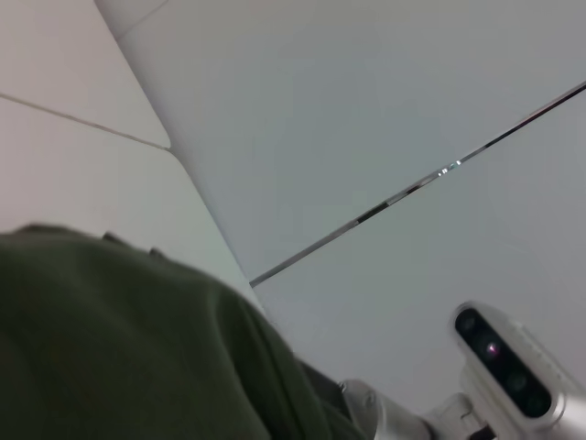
What distance is point 186,254 from the camera at, in inches? Just the number.
=> 22.7
What distance is point 277,241 from the camera at, in inches? Just the number.
=> 27.6
What distance is point 27,50 from the camera at, in inches? Just the number.
=> 20.1
What distance is point 539,244 from the camera at, in inches? Just the number.
=> 24.6
What distance is point 107,225 from the camera at, in inches? Just the number.
=> 18.5
What distance is point 213,111 from the camera at, in inches? Just the number.
=> 28.6
